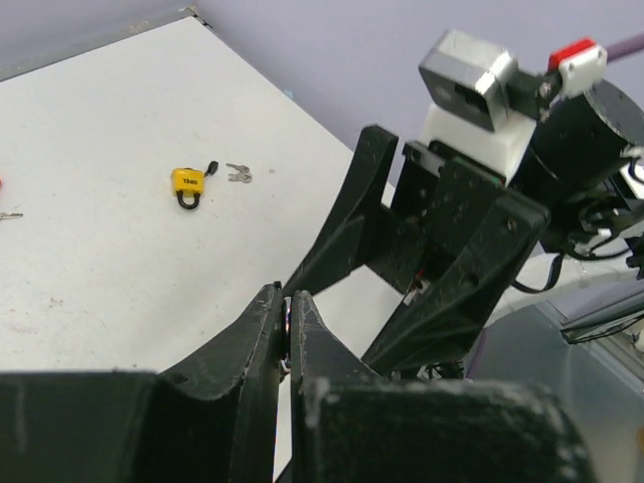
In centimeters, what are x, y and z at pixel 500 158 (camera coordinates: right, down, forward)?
(9.3, -4.3, 23.2)

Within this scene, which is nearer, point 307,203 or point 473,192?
point 473,192

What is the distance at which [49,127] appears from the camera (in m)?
0.652

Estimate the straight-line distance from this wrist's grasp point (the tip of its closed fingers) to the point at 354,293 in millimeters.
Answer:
569

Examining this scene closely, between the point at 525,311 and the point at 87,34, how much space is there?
0.965 meters

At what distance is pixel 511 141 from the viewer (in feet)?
0.744

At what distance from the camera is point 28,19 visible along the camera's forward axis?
66.5 centimetres

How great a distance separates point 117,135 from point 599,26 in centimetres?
72.6

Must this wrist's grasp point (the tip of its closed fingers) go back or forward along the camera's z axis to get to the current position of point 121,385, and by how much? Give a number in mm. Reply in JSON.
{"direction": "back", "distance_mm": 116}

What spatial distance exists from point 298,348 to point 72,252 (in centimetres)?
58.1

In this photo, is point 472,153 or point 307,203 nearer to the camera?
point 472,153

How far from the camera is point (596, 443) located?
75.0 cm

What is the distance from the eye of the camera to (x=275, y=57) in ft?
3.012

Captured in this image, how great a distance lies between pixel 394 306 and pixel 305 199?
23.9 centimetres

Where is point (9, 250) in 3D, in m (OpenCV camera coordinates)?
(-0.403, 0.011, 0.539)

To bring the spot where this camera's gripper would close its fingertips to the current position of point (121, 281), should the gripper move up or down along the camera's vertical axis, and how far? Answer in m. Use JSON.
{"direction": "down", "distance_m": 0.035}

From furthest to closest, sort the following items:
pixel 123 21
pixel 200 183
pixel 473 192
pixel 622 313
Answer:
pixel 123 21
pixel 622 313
pixel 200 183
pixel 473 192

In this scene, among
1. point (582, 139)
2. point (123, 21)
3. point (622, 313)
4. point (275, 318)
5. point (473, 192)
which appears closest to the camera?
point (275, 318)

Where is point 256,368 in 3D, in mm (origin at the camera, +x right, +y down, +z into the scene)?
(-13, 24, 81)

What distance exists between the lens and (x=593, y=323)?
804 mm

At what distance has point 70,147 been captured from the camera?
648mm

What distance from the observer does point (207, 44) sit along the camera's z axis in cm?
89.0

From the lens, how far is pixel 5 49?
2.188 ft

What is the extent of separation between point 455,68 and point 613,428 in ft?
2.756

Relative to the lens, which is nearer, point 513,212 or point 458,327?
point 513,212

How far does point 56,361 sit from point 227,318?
0.704ft

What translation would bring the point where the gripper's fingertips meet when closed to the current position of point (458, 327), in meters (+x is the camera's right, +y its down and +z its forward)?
(0.087, 0.029, 0.094)
